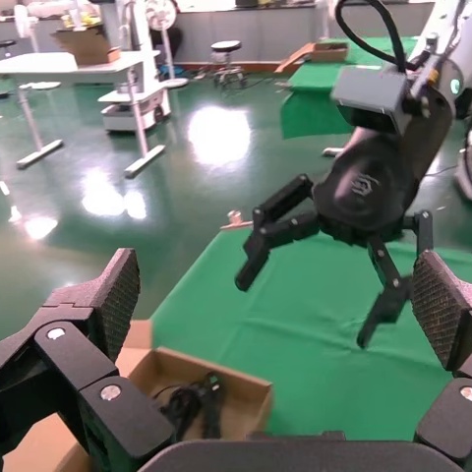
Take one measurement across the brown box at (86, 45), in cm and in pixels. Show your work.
Physical size ≈ 22.2 cm
Edges: (85, 30), (88, 65)
Size in pixels = √((88 - 85)² + (65 - 30)²) = 35 px
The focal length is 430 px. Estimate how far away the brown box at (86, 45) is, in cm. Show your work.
Distance = focal length · physical size / size in pixels = 430 · 22.2 / 35 = 272.7 cm
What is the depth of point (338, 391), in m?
0.592
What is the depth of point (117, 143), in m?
3.822
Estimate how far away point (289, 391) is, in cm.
59.6
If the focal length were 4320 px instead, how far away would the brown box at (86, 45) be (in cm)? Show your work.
Distance = focal length · physical size / size in pixels = 4320 · 22.2 / 35 = 2740.1 cm
